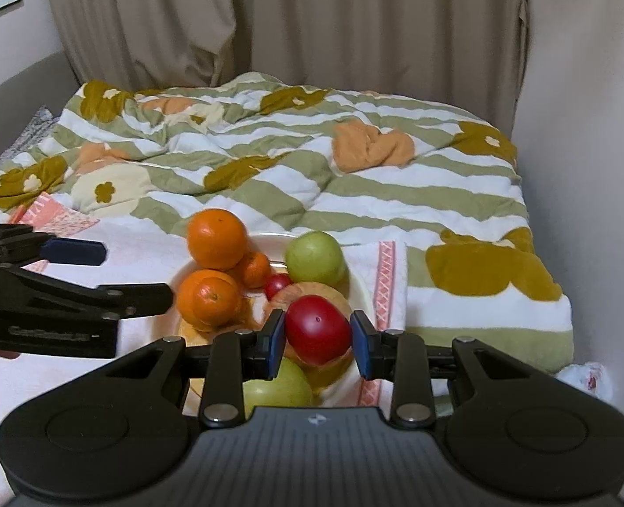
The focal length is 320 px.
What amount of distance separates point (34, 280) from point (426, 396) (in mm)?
163

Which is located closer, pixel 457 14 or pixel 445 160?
pixel 445 160

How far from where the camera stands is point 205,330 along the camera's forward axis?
27.4 cm

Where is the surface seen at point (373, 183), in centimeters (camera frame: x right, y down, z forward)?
(14.3, -16.4, 74.9)

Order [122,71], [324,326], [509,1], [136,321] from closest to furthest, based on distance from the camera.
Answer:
1. [324,326]
2. [136,321]
3. [509,1]
4. [122,71]

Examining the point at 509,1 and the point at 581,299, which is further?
the point at 509,1

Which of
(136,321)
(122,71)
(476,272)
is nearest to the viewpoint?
(136,321)

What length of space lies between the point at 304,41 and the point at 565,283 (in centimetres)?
126.6

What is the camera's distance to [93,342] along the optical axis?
118 mm

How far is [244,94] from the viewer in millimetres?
1047

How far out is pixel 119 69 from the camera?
123.6cm

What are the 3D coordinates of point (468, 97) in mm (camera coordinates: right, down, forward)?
(650, -642, 1139)

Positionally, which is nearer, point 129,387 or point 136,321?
point 129,387

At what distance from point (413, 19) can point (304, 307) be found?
49.78 inches

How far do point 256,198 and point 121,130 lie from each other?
676mm

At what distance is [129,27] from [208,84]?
0.498 metres

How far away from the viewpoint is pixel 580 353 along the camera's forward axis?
52.9 cm

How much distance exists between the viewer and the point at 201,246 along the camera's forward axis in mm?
286

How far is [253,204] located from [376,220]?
245 mm

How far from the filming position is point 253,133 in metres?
0.915

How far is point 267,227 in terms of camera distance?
0.641 m

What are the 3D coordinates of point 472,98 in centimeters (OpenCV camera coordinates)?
(66.5, -63.7, 113.6)

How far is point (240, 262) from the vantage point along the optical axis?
12.12 inches
